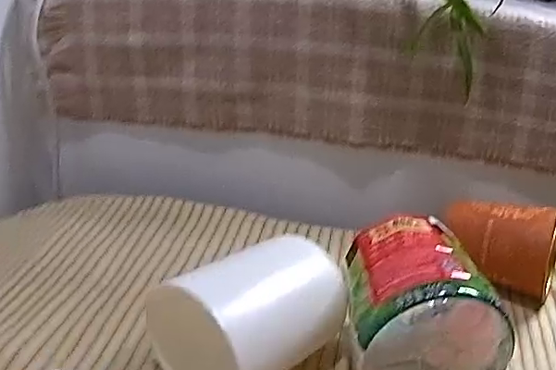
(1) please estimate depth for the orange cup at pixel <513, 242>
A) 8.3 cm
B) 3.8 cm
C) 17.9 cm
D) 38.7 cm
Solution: D
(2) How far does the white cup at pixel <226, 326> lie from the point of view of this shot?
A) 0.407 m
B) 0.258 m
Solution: B
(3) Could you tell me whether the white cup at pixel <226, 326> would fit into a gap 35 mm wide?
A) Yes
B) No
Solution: B
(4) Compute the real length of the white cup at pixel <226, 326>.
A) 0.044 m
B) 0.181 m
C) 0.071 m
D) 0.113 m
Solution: D
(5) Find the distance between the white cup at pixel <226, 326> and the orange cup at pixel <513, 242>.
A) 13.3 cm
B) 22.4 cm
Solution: B
